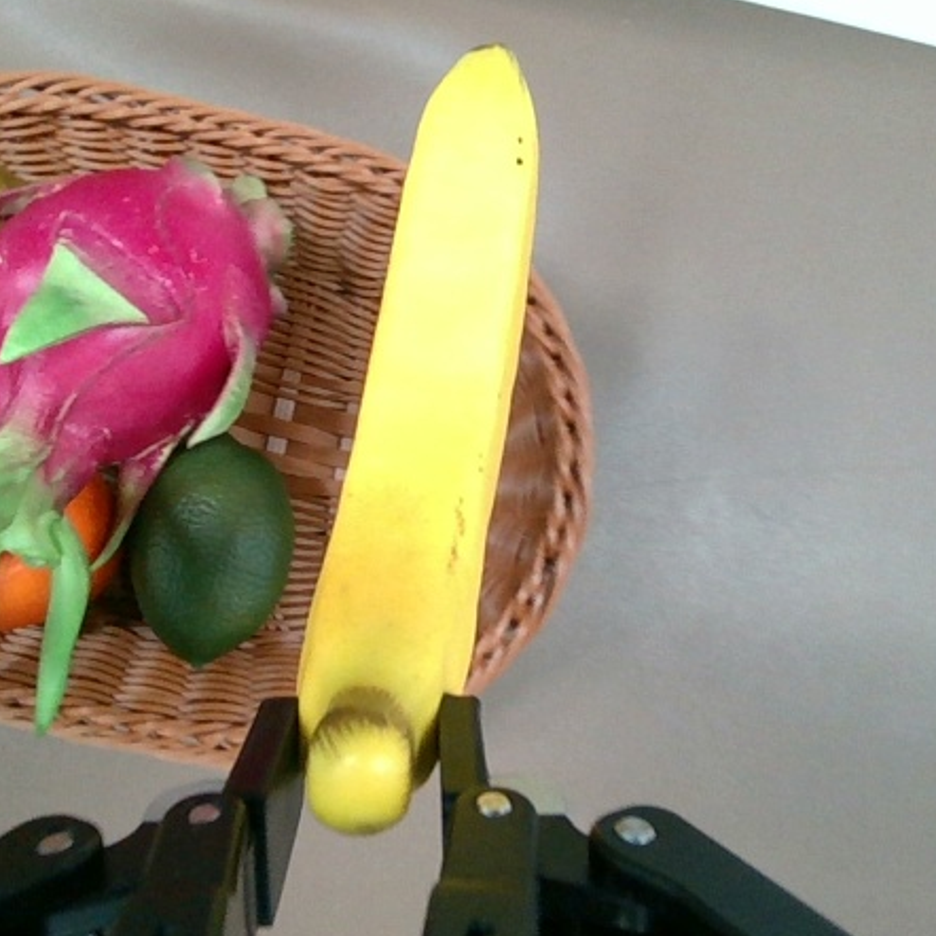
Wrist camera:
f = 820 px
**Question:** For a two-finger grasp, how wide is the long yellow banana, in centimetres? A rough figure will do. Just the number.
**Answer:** 3

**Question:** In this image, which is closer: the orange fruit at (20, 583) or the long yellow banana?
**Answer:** long yellow banana

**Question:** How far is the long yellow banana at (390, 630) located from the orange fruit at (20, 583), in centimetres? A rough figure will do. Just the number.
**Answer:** 19

